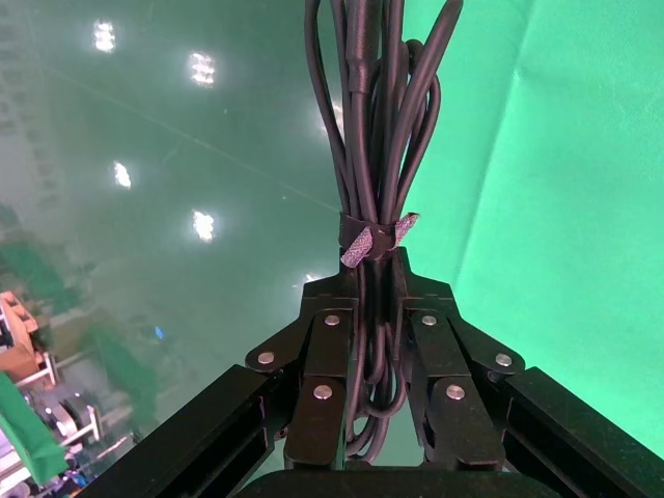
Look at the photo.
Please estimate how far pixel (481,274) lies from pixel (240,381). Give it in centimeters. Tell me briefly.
~35.8cm
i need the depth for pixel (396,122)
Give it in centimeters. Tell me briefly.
About 13.6cm from the camera.
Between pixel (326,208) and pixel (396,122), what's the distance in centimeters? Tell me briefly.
Best guess: 37.9cm.
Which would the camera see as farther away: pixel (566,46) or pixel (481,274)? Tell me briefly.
I'd go with pixel (481,274).
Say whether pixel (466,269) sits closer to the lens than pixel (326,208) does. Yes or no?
yes
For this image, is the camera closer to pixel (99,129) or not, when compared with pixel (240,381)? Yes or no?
no
